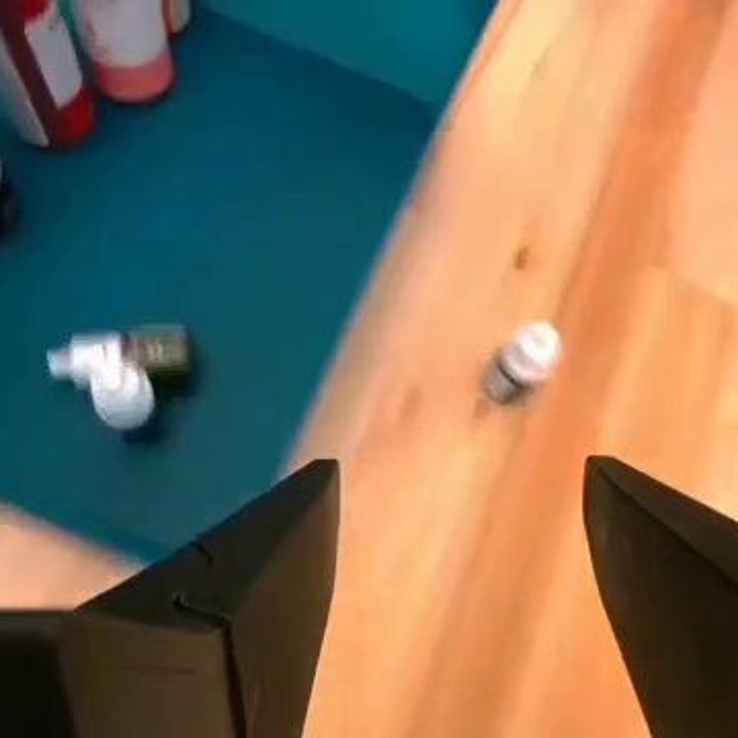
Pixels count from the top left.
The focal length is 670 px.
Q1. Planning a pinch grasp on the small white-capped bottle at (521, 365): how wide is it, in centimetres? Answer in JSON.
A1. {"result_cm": 1.9}

